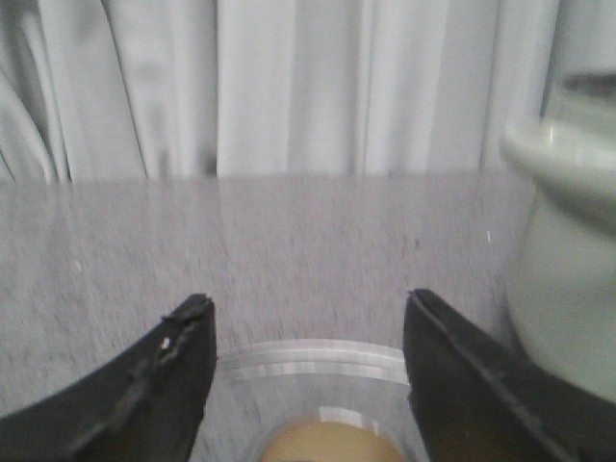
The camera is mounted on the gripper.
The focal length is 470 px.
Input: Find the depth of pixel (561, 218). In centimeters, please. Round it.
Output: Depth: 19 centimeters.
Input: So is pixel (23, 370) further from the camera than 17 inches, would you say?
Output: no
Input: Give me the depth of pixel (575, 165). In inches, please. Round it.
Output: Depth: 6 inches.
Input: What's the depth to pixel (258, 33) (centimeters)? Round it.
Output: About 49 centimeters.
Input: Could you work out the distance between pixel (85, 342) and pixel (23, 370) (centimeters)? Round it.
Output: Close to 3 centimeters.
